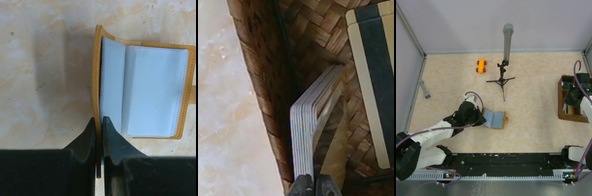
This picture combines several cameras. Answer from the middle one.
[request] is the point at (350, 142) nearer to camera compared to the point at (320, 174)
[reply] no
[request] The point at (320, 174) to the point at (216, 47), how far? A rough figure will do.
[reply] 13 cm
[request] Range to the point at (345, 11)? A rough figure will do.
[reply] Maybe 22 cm.
